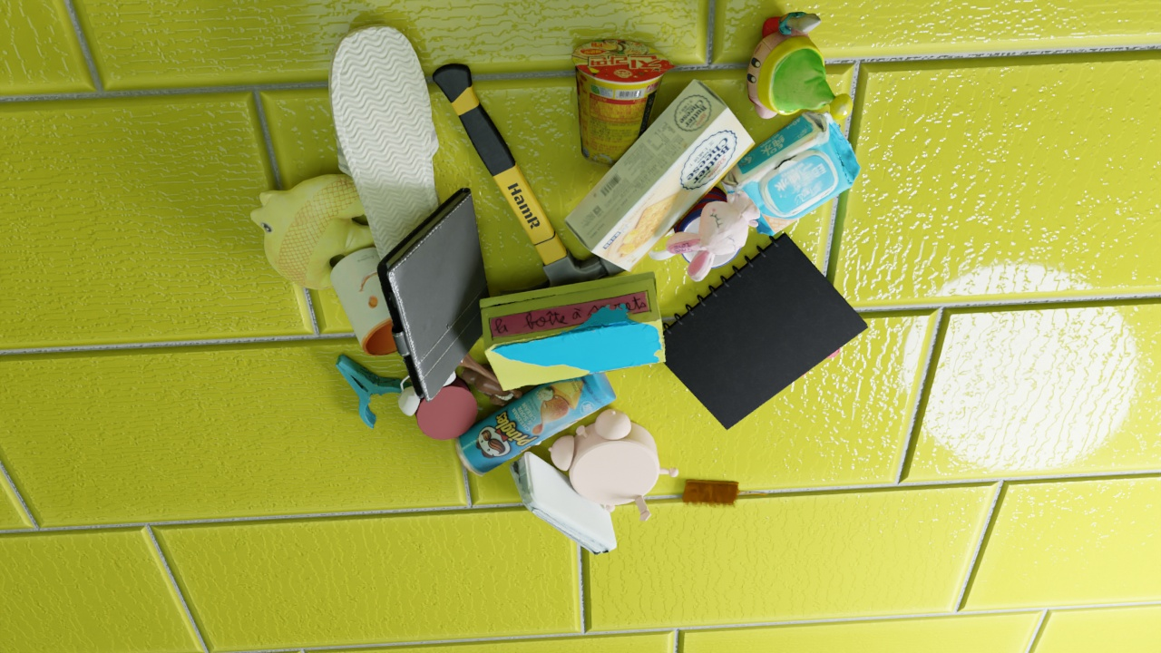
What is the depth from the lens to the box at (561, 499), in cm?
121.0
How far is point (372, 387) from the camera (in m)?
1.13
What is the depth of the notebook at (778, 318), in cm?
108.2
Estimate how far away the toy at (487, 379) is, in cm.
112.5
